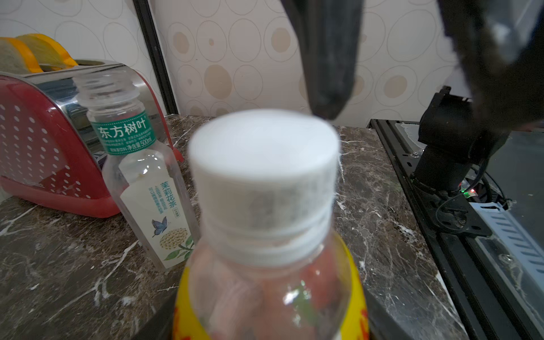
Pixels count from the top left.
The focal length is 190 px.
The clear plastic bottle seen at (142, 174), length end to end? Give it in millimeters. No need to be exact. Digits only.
198
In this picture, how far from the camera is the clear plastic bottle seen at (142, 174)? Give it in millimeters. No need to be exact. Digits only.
168
